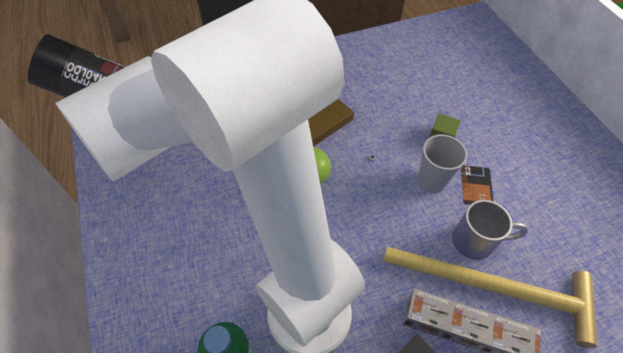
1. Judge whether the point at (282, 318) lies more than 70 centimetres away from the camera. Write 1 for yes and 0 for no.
0
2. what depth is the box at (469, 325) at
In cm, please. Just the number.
60.4
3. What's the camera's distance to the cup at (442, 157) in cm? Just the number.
75.9
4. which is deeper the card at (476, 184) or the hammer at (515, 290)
card
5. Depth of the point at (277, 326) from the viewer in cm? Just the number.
60.2
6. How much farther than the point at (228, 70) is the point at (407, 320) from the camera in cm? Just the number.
35.9
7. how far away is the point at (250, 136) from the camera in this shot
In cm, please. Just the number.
27.3
